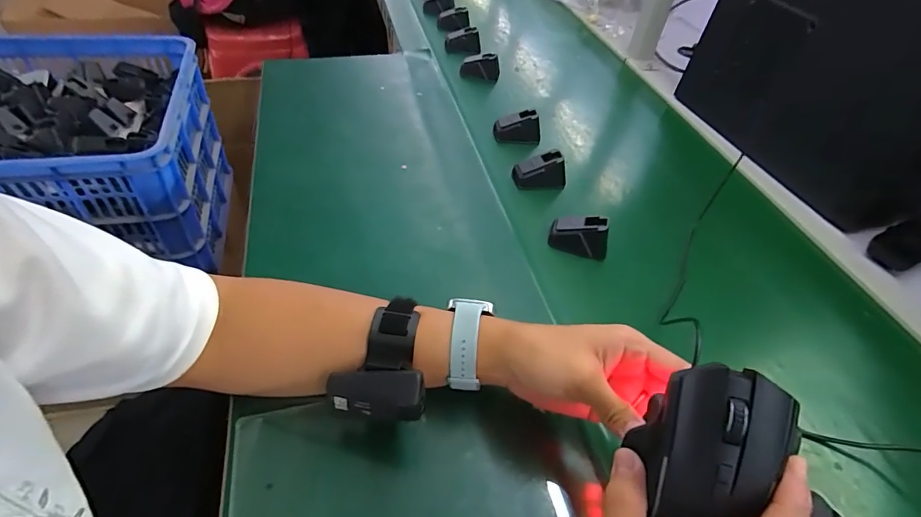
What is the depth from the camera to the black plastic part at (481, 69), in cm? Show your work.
Opposite edges: (459, 70), (499, 69)
Actual size across the line of sight ≈ 7.2 cm
Apparent size = √((499 − 459)² + (70 − 69)²) = 40 px
Focal length ≈ 460 px
Depth = focal length × actual size ÷ apparent size = 460 × 7.2 ÷ 40 = 82.8 cm
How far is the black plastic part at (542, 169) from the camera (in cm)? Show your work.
Opposite edges: (511, 170), (565, 170)
Actual size across the line of sight ≈ 7.1 cm
Apparent size = 565 − 511 = 54 px
Depth = focal length × actual size ÷ apparent size = 460 × 7.1 ÷ 54 = 60.5 cm
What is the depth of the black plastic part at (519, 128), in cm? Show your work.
Opposite edges: (493, 126), (539, 126)
Actual size across the line of sight ≈ 7.0 cm
Apparent size = 539 − 493 = 46 px
Depth = focal length × actual size ÷ apparent size = 460 × 7.0 ÷ 46 = 70.0 cm
